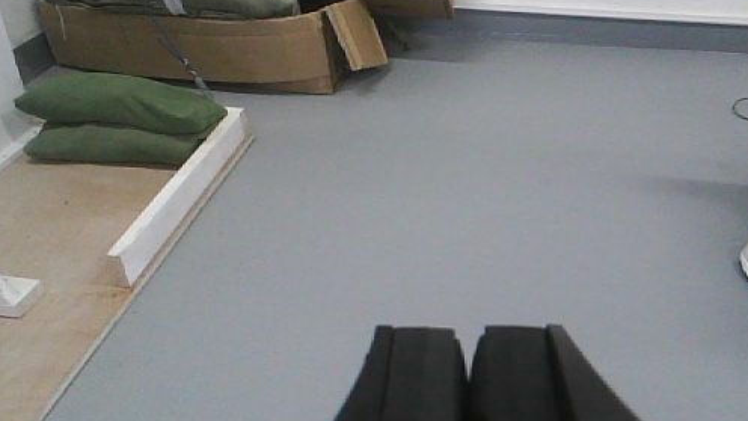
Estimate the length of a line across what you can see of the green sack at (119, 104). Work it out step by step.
Physical size ≈ 12.4 cm
Endpoints: (118, 124), (123, 76)
Size in pixels = √((123 - 118)² + (124 - 76)²) = 48 px
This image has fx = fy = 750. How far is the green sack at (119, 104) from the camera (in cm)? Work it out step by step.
Depth = focal length × physical size / size in pixels = 750 × 12.4 / 48 = 193.8 cm
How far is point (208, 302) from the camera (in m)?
1.499
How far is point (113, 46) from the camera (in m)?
2.299
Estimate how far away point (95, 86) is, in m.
1.869
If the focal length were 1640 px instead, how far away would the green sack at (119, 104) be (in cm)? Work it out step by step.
Depth = focal length × physical size / size in pixels = 1640 × 12.4 / 48 = 423.7 cm
